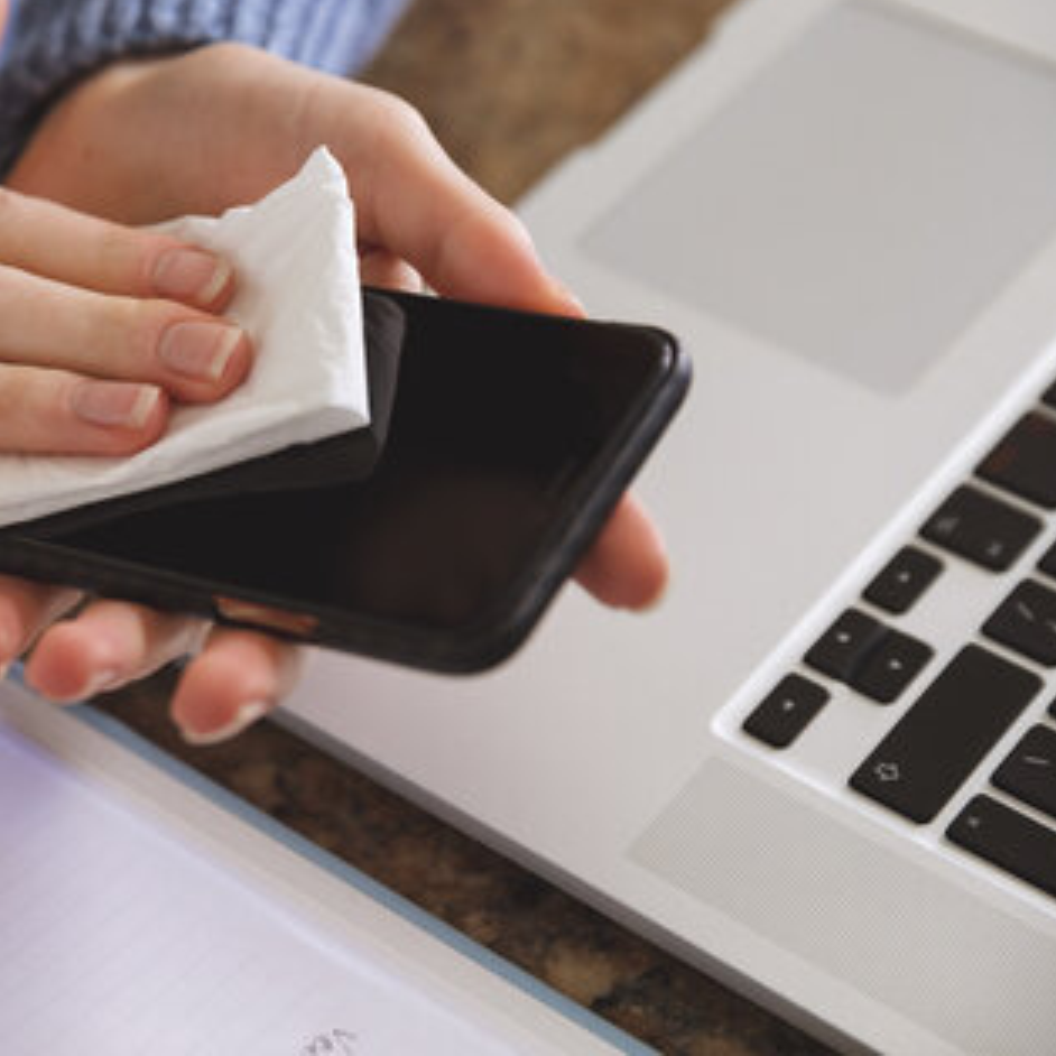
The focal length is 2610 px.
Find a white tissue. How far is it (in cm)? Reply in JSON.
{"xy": [200, 438], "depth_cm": 39.6}
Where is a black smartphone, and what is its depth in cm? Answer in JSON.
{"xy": [395, 492], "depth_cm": 39.6}
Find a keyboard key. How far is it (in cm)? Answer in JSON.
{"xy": [946, 734], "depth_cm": 41.8}
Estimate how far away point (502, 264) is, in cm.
42.1
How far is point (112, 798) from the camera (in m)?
0.43
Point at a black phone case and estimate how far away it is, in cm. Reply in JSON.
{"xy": [331, 472], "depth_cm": 40.0}
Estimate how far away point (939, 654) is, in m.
0.43
